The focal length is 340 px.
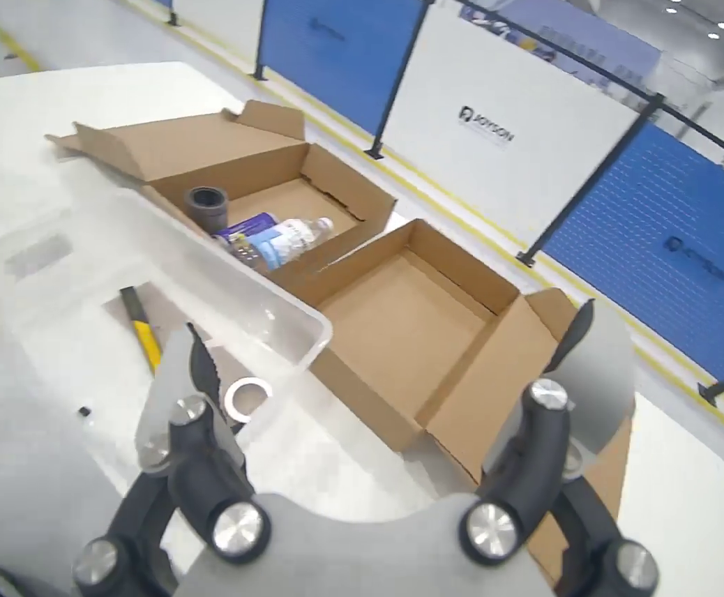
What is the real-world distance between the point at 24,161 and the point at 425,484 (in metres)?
0.730

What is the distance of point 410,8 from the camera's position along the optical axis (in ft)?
7.113

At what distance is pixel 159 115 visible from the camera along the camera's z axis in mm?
676

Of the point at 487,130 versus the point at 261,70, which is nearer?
the point at 487,130

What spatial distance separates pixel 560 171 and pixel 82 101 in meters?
2.354

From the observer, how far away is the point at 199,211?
1.423 ft

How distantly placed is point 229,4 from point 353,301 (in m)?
4.010

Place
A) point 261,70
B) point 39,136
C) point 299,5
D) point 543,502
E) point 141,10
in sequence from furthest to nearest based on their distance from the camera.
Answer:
point 141,10
point 261,70
point 299,5
point 39,136
point 543,502

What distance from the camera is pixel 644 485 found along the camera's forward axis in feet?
1.401

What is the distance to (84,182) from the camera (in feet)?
1.635

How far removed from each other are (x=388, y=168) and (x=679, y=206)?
189.6 cm

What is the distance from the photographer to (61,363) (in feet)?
1.072

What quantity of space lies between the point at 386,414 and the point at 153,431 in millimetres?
282

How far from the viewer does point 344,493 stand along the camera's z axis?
32.5 centimetres

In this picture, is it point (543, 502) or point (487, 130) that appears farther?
point (487, 130)

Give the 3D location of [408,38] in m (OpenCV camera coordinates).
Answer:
(0.320, -1.797, 2.265)

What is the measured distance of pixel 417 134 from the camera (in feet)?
8.369

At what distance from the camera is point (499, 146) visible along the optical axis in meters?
2.232

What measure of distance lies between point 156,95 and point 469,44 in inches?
82.59

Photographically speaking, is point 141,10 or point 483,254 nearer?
point 483,254

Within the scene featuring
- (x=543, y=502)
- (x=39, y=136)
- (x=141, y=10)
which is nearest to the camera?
(x=543, y=502)

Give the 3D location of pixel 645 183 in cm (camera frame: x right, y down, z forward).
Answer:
(163.4, -66.3, 182.2)

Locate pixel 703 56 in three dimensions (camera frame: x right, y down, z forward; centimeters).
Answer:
(252.0, -179.4, 217.9)
